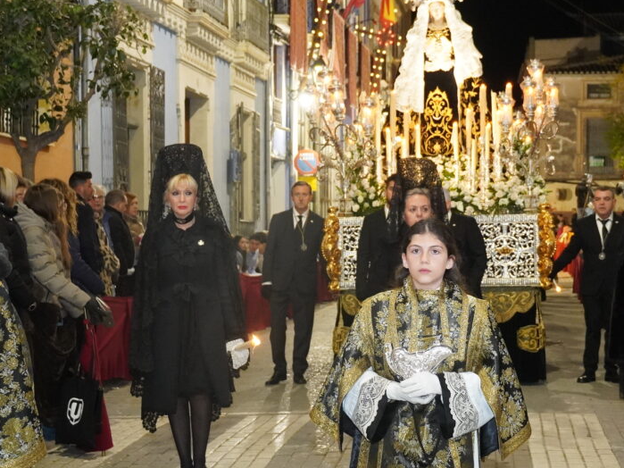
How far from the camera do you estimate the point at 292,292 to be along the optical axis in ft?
40.1

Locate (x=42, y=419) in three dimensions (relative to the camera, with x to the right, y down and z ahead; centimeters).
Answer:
(-174, 120, 830)

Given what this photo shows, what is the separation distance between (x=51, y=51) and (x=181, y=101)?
1000 centimetres

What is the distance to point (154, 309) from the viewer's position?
24.1ft

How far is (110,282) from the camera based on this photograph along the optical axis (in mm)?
11451

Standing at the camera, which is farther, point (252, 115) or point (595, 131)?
point (595, 131)

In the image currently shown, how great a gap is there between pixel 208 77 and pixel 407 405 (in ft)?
66.5

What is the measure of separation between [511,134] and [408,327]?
8.00 metres

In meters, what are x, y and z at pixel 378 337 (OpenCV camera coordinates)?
(0.25, 0.40, 4.82)

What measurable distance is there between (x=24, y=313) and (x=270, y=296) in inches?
194

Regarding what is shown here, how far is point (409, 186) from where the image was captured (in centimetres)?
883

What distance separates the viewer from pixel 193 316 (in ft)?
24.1

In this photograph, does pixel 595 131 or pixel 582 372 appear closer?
pixel 582 372

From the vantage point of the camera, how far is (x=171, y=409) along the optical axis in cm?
727

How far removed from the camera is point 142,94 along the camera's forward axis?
20.3m

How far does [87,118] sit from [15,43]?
5.82 metres

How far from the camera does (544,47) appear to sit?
223ft

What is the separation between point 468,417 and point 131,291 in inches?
349

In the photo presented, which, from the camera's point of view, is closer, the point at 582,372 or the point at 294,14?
the point at 582,372

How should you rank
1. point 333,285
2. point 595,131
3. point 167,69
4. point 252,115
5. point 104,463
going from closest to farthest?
point 104,463
point 333,285
point 167,69
point 252,115
point 595,131

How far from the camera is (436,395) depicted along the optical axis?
452 cm

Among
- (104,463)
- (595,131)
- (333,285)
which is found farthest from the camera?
(595,131)

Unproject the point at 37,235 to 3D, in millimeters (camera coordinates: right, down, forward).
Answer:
(-1776, 10, 8335)
